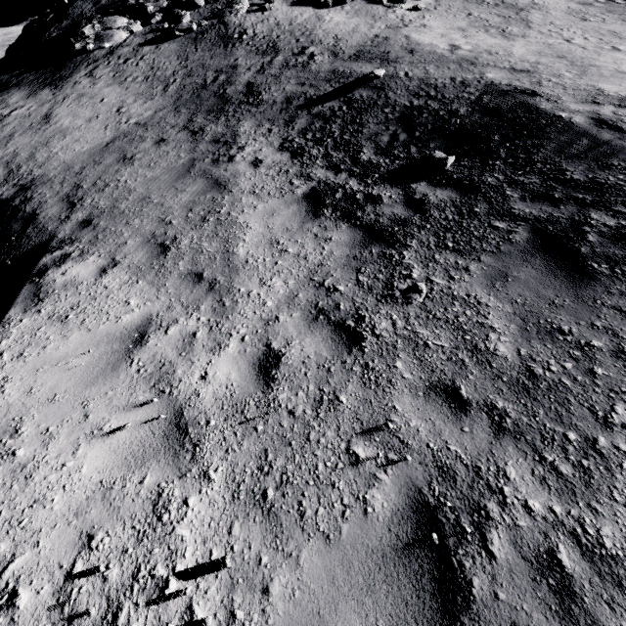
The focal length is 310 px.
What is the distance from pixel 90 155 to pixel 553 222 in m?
12.2

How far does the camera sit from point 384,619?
2.04 metres

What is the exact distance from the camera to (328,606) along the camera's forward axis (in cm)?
213

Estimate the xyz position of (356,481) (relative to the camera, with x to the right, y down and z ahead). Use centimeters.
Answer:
(37, 144, 267)

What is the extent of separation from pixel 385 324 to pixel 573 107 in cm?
732

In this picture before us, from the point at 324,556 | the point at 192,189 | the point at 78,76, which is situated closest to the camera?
the point at 324,556

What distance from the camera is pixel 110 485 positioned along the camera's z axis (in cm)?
280

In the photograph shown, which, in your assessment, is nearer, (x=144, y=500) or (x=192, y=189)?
(x=144, y=500)

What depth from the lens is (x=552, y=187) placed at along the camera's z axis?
525 cm

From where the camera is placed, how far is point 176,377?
3.69 meters

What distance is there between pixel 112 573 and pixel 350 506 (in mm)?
1858

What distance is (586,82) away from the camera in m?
7.88

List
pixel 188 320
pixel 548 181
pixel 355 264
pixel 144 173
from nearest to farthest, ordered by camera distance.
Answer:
1. pixel 188 320
2. pixel 355 264
3. pixel 548 181
4. pixel 144 173

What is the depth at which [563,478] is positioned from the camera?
244 cm

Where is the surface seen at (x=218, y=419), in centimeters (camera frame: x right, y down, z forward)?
(-99, 111, 328)

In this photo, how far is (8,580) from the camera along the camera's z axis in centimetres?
232

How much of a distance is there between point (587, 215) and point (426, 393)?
3883 mm

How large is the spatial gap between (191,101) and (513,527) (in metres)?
14.2

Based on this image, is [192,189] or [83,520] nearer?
[83,520]

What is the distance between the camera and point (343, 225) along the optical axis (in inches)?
222

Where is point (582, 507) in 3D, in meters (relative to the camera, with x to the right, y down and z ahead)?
(1.98, 1.43, 2.30)

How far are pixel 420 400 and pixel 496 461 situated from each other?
771 millimetres

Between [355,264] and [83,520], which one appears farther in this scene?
[355,264]
